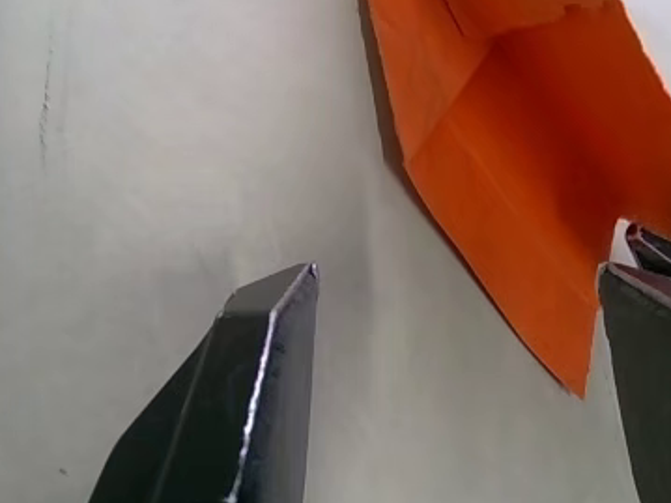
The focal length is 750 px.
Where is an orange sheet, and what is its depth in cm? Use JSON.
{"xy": [522, 75], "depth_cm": 18.9}
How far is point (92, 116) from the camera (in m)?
0.113
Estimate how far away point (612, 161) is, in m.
0.191
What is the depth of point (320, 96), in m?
0.152
